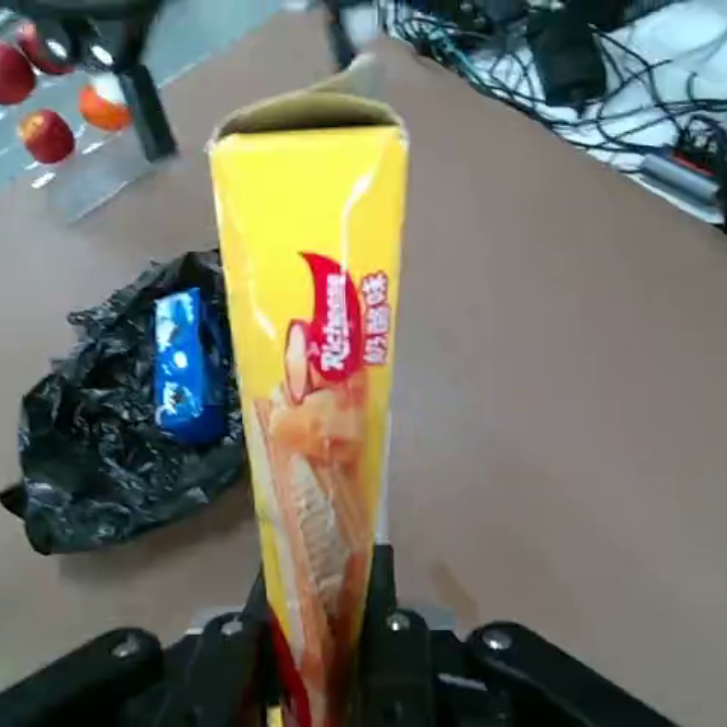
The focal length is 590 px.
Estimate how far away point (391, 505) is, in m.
0.58
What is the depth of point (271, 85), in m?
1.00
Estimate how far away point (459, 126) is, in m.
0.84
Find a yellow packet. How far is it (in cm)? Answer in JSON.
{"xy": [308, 162], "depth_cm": 9.3}
